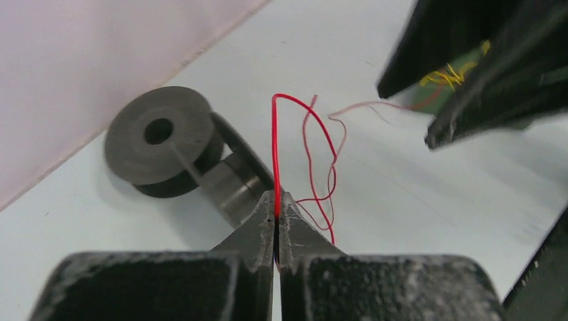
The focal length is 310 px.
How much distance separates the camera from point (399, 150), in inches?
The depth is 20.4 in.
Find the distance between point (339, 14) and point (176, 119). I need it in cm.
Roughly 43.9 cm in a straight line.
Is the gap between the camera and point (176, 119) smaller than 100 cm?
Yes
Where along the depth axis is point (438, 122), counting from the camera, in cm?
Close to 15.2 cm.
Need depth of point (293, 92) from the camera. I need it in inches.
Looks like 24.0 in.
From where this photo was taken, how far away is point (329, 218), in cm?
The camera is 48.2 cm from point (329, 218).
